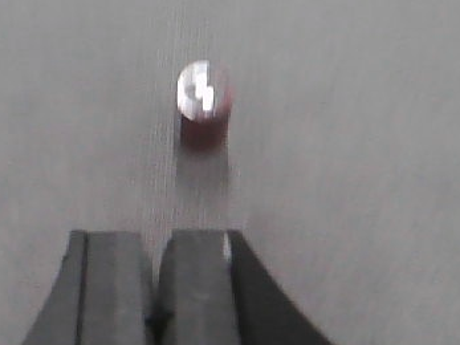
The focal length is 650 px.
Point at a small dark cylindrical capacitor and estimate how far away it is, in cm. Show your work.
Pixel: (204, 93)
Endpoints: (205, 61), (205, 149)
Span in the image = 149 - 61 = 88 px
Real span ≈ 5.0 cm
Distance from the camera = focal length · real span / span in the image = 650 · 5.0 / 88 = 36.9 cm
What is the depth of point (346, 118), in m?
0.395
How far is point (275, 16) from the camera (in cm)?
45.0
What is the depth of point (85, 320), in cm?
9.2
